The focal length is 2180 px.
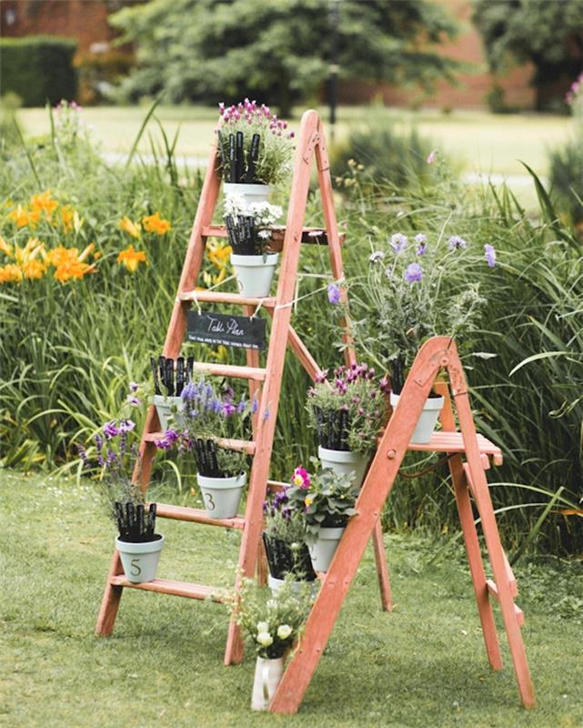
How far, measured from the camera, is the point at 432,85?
238 feet

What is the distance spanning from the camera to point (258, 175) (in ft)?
22.1

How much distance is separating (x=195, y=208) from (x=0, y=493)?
253 cm

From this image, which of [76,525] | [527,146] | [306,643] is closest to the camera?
[306,643]

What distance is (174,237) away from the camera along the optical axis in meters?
10.9

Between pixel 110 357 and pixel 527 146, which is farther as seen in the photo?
pixel 527 146

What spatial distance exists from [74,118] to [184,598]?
255 inches

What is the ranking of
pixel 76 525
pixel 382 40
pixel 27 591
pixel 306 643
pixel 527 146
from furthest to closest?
pixel 382 40
pixel 527 146
pixel 76 525
pixel 27 591
pixel 306 643

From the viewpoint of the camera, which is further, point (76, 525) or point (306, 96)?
point (306, 96)

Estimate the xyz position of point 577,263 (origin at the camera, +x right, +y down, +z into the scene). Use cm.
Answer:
(110, -39, 835)

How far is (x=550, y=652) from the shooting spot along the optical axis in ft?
22.4

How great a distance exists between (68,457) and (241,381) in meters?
1.06

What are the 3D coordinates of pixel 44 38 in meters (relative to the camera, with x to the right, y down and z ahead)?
(-6.84, -8.99, 60.14)

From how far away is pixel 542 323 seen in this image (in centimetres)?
850

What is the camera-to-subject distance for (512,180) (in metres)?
35.5

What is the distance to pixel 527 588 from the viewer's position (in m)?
7.82

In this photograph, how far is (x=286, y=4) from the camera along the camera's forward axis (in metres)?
63.8

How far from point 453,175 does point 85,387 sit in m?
2.05

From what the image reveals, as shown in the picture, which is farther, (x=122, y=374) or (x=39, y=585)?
(x=122, y=374)

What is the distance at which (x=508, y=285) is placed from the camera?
8668 millimetres

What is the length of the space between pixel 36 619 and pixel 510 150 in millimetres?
45179

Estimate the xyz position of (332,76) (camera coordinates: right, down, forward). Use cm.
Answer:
(78, -546, 4138)

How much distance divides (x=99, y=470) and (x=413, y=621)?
10.1 ft
